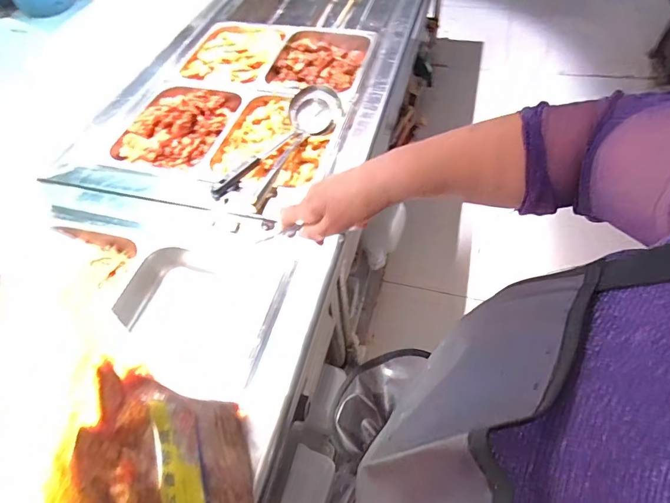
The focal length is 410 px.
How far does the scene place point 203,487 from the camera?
0.377 meters

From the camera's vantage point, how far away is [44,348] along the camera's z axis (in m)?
0.708

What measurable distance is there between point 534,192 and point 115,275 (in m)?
0.719

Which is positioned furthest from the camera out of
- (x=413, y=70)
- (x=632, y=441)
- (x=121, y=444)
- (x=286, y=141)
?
(x=413, y=70)

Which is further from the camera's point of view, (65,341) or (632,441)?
(65,341)

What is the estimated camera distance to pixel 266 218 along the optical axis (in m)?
0.771

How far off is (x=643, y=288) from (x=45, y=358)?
2.735ft

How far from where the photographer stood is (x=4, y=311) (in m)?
0.740

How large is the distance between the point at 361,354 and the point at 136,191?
2.454 feet

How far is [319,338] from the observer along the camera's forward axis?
31.61 inches

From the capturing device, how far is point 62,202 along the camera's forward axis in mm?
822

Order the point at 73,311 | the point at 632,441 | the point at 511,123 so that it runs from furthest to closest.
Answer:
the point at 73,311, the point at 511,123, the point at 632,441

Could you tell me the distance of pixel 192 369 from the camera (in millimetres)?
725

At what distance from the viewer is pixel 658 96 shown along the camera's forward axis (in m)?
0.336

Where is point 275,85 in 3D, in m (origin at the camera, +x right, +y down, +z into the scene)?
(-0.149, -0.417, 1.030)

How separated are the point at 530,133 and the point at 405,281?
4.044 ft

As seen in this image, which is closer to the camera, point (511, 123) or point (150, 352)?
point (511, 123)

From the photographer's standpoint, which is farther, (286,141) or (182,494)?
(286,141)

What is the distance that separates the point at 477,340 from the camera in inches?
8.95

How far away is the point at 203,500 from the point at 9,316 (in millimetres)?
601

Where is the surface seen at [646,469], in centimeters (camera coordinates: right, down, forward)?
(11.8, 8.2, 15.4)

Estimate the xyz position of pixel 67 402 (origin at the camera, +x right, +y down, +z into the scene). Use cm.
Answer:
(-42.5, 24.0, 65.0)

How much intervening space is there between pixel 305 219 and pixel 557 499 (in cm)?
33.7
